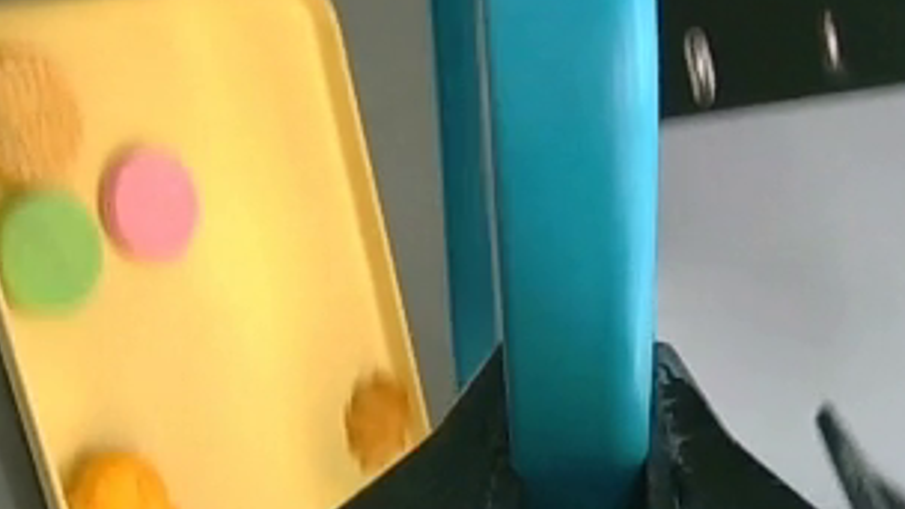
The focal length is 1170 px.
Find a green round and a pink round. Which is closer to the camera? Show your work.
Green round: at (43, 236), depth ≈ 40.6 cm
Pink round: at (150, 197), depth ≈ 45.4 cm
Depths: 40.6 < 45.4
Closer to the camera: green round
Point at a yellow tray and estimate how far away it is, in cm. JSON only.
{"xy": [215, 361], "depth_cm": 48.7}
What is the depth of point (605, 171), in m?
0.091
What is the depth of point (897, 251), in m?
0.800
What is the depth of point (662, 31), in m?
0.711
